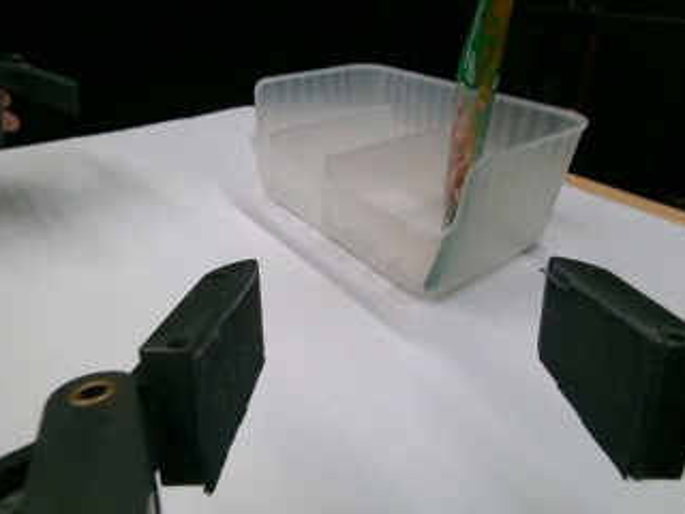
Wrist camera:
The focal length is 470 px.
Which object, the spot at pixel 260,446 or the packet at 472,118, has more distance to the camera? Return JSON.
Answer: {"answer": "packet at 472,118"}
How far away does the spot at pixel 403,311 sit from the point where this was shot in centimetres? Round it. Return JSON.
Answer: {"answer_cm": 28}
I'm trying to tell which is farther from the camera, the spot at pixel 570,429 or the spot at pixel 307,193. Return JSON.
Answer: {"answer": "spot at pixel 307,193"}
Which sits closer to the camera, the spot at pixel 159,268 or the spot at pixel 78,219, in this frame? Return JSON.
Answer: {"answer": "spot at pixel 159,268"}
